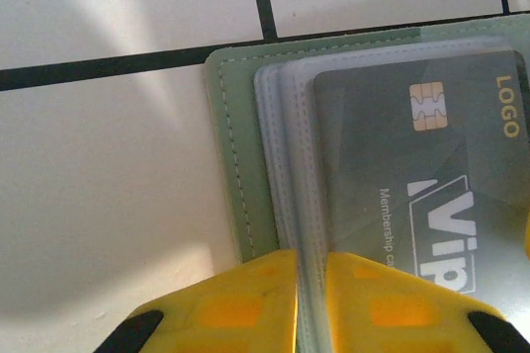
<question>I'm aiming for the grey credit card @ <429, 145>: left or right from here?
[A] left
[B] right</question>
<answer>[B] right</answer>
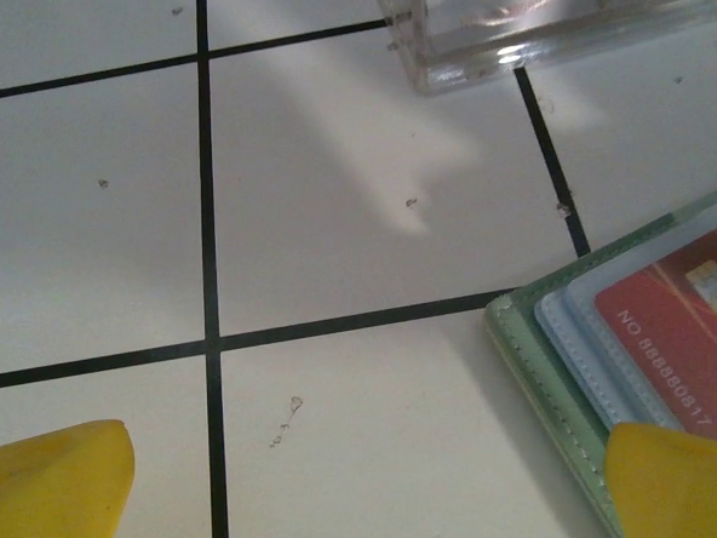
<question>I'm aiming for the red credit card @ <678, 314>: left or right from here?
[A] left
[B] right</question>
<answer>[B] right</answer>
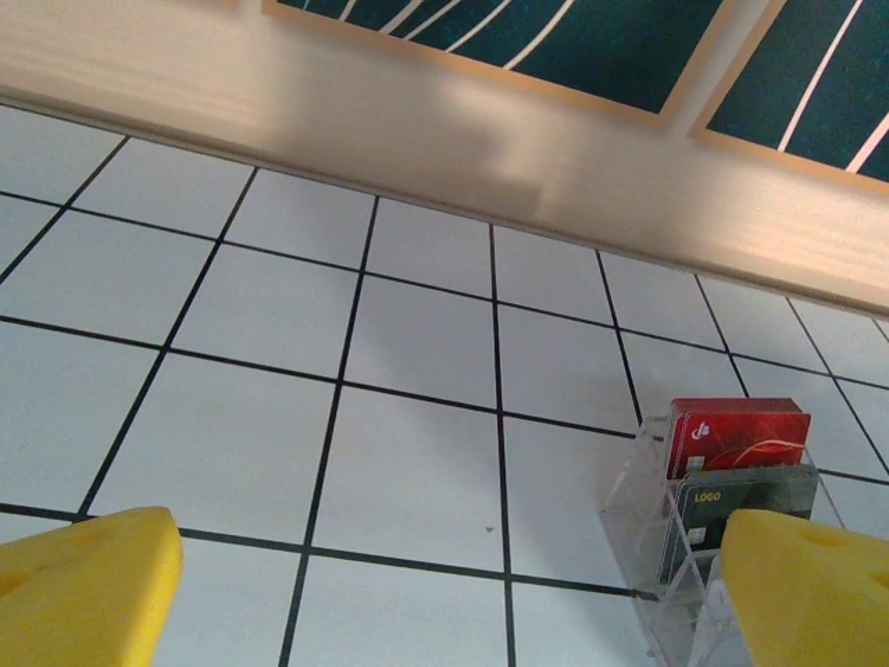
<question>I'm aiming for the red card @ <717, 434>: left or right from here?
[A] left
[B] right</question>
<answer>[B] right</answer>
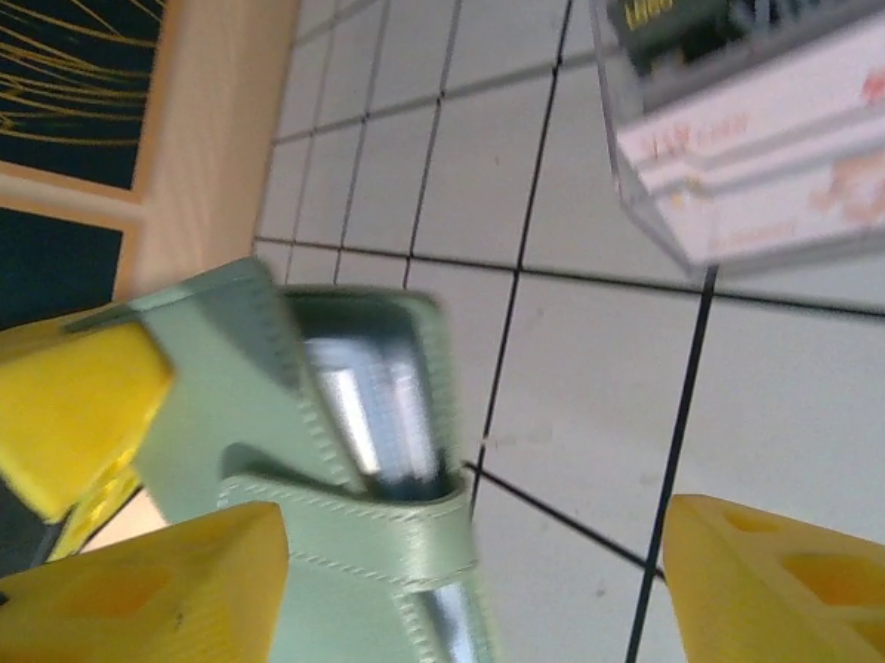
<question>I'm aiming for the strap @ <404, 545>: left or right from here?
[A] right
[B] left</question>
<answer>[B] left</answer>
